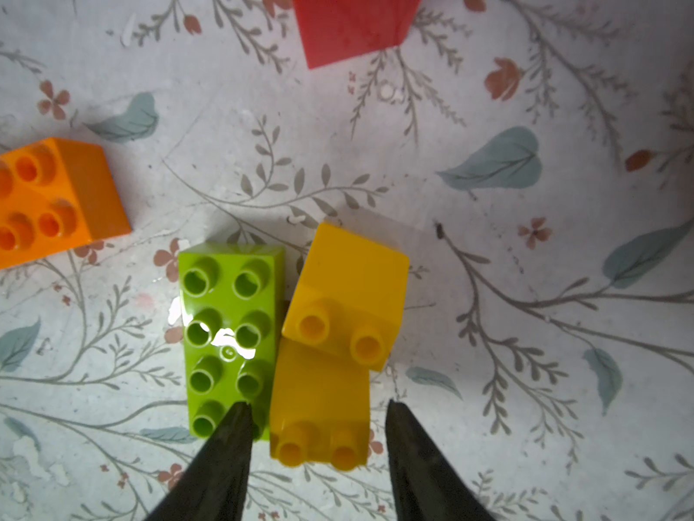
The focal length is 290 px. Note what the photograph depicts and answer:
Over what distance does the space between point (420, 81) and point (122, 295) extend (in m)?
0.135

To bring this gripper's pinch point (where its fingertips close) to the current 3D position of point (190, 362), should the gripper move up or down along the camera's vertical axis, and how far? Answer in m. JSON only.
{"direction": "up", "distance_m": 0.017}

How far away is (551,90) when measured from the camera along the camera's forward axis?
3.98 inches

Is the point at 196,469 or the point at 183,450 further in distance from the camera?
the point at 183,450

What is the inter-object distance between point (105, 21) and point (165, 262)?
0.080 m

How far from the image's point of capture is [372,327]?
0.082 meters

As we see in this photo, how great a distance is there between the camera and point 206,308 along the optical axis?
9.0 cm

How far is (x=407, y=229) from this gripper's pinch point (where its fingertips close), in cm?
6.8

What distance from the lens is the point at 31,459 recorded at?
0.407ft

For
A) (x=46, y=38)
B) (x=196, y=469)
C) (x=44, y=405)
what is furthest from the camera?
(x=44, y=405)

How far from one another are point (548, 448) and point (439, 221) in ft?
0.329

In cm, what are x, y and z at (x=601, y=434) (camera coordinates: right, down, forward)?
(10.1, 6.5, 12.8)

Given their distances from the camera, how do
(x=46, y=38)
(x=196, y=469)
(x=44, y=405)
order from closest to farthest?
(x=196, y=469)
(x=46, y=38)
(x=44, y=405)

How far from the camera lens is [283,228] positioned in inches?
4.20

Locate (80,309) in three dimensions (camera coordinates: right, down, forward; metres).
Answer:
(-0.111, 0.019, 0.110)

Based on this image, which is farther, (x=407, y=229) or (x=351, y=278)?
(x=407, y=229)

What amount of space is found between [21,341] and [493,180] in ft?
0.653

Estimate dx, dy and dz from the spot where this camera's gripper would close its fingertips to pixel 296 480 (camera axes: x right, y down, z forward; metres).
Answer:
(-0.014, 0.042, 0.034)

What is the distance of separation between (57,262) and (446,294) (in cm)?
15.5

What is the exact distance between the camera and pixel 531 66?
0.099 meters

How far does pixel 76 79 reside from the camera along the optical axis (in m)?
0.093

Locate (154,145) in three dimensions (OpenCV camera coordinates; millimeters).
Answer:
(-71, -39, 99)

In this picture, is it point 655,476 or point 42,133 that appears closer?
point 42,133

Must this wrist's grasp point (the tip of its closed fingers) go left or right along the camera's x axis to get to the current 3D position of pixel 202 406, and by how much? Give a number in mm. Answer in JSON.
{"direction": "left", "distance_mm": 41}

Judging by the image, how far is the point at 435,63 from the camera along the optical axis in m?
0.098

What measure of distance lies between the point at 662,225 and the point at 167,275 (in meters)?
0.181

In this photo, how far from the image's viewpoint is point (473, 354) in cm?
12.0
